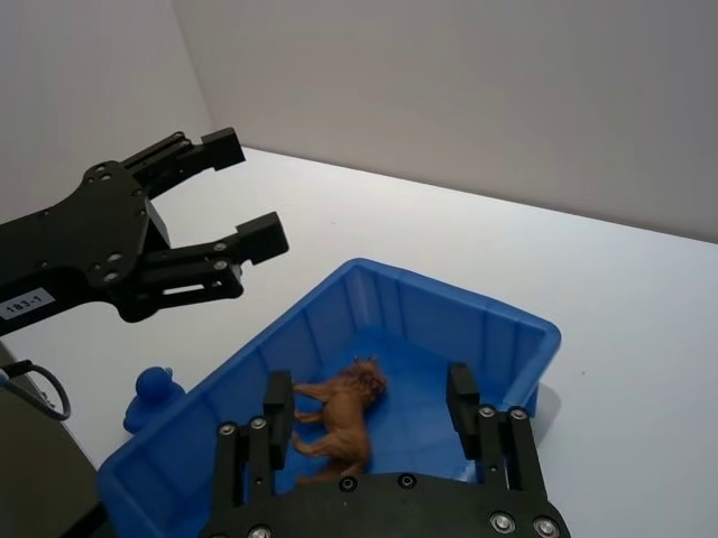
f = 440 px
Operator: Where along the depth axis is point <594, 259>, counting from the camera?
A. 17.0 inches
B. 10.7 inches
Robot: A
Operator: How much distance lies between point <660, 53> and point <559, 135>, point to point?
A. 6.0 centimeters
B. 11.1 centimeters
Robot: B
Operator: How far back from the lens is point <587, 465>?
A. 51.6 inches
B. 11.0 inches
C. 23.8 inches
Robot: B
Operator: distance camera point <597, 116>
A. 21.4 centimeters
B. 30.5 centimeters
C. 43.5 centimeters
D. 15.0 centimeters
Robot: C
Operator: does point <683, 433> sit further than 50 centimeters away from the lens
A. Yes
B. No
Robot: B
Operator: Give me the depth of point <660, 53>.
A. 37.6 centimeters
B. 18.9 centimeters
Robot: A
